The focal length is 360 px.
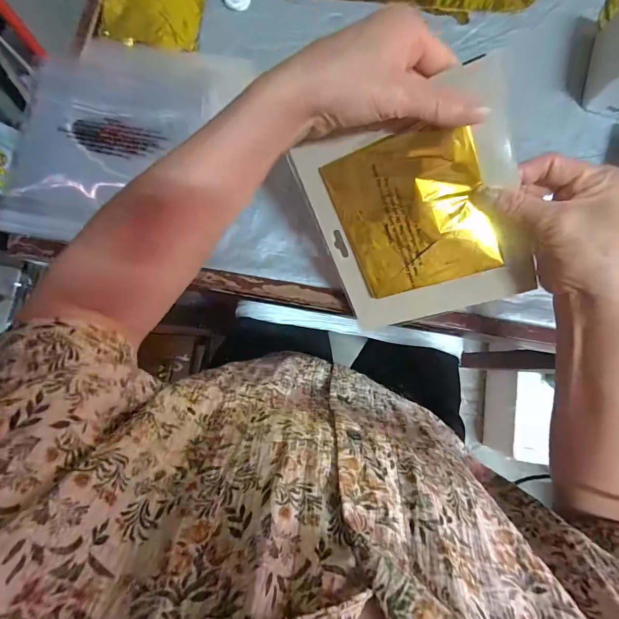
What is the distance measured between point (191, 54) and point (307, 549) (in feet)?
1.819

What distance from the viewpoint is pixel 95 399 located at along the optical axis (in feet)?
0.713

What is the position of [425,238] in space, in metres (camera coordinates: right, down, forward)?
(0.101, -0.062, 0.307)

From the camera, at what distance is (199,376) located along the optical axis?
31.9cm

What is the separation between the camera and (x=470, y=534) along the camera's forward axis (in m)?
0.223

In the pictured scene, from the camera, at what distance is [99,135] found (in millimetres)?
422

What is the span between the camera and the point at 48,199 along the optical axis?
446 millimetres

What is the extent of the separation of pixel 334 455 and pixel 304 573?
7.8 cm

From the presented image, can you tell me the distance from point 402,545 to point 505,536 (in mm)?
82

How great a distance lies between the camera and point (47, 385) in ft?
0.659

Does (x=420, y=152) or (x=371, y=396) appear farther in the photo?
(x=371, y=396)

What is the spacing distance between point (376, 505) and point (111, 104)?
502mm

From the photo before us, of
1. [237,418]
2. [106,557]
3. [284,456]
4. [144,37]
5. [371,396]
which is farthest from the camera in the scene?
[144,37]

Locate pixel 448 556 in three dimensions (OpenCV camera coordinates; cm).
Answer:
(7.7, 13.6, 19.9)

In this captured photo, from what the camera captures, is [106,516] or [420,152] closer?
[106,516]

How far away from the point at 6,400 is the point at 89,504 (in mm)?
69

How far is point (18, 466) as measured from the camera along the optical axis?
17.2 cm

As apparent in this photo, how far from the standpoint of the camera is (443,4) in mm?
485

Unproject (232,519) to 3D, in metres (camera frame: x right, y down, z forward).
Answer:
(-0.040, 0.109, 0.190)

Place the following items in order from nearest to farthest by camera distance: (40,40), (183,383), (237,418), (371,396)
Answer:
1. (237,418)
2. (183,383)
3. (371,396)
4. (40,40)

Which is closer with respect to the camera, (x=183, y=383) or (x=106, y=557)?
(x=106, y=557)

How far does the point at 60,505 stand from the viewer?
0.542 ft

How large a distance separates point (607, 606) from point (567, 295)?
0.207m
